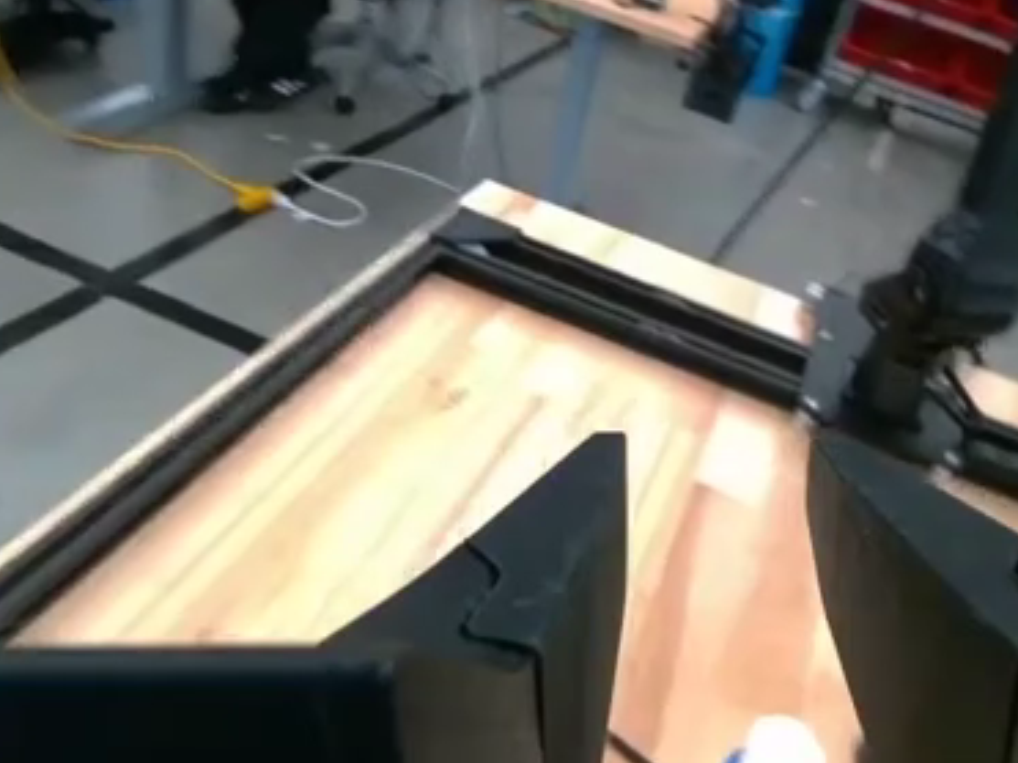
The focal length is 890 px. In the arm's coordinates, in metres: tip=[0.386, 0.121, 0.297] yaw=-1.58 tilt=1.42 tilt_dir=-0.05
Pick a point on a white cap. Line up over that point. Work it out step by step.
White cap: at (783, 761)
Going straight down, the gripper lands: below the picture
Offset right in the picture ~ 0.095 m
Offset up in the picture ~ 0.116 m
Picture right, in the arm's axes = (cos(yaw), sin(yaw)) = (cos(-1.58), sin(-1.58)) = (-0.009, -1.000)
Picture up, in the arm's axes = (-sin(yaw), cos(yaw)) = (1.000, -0.009)
Move = offset right * picture right + offset up * picture up = 0.095 * (-0.009, -1.000) + 0.116 * (1.000, -0.009) = (0.115, -0.096) m
Goal = tip + move = (0.386, 0.121) + (0.115, -0.096) = (0.501, 0.025) m
Distance to move = sqrt(0.115**2 + (-0.096)**2) = 0.150 m
Lined up before moving (within 0.02 m)? 0.150 >= 0.02, so no
